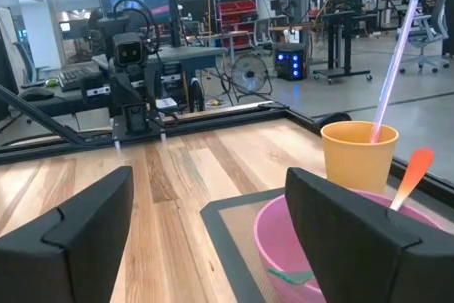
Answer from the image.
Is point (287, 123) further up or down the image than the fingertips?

up

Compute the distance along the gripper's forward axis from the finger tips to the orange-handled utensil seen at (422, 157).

about 18.9 centimetres

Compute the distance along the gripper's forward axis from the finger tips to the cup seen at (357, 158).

about 23.2 centimetres

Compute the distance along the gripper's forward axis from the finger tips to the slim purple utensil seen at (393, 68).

about 29.4 centimetres

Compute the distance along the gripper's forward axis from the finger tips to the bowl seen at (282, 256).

about 15.4 centimetres

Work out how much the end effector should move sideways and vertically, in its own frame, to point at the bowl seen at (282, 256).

8.9 centimetres right, 17.4 centimetres down

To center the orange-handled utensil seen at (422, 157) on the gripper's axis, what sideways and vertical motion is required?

22.6 centimetres right, 8.5 centimetres down

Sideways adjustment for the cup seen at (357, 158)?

18.8 centimetres right

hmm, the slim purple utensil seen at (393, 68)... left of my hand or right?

right

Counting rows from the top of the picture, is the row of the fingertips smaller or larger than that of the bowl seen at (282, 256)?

smaller

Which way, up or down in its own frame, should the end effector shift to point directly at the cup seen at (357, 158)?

down

